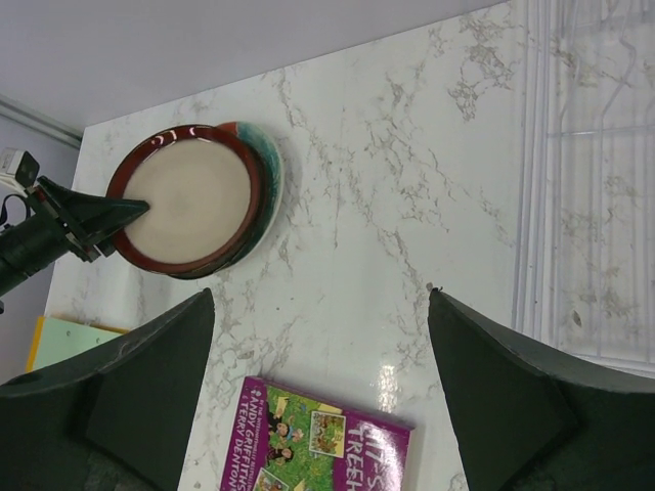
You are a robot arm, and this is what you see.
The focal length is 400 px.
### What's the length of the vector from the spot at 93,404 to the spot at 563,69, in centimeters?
It's about 47.0 cm.

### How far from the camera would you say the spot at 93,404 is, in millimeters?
Roughly 72 mm.

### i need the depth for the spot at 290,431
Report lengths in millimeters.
Estimated at 415 mm.

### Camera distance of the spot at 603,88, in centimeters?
37.1 cm from the camera.

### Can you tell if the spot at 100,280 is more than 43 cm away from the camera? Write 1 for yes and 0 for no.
1

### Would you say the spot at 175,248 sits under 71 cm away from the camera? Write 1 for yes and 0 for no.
1

